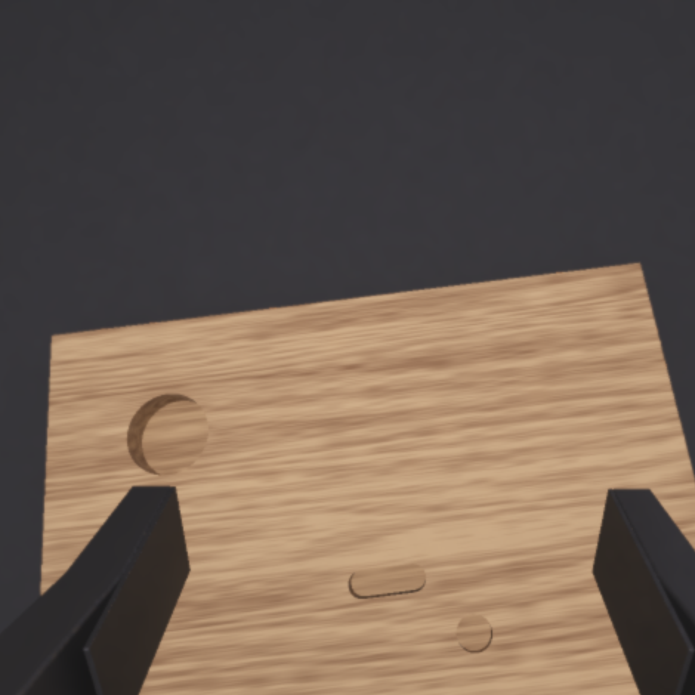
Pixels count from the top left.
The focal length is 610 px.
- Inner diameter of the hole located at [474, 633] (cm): 0.9 cm
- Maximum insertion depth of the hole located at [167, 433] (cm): 1.0 cm
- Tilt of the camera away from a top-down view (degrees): 18°
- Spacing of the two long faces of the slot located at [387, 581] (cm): 0.7 cm
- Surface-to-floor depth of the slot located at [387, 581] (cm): 0.7 cm
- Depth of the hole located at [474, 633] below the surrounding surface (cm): 0.3 cm
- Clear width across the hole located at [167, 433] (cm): 2.3 cm
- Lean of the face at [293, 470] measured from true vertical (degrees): 90°
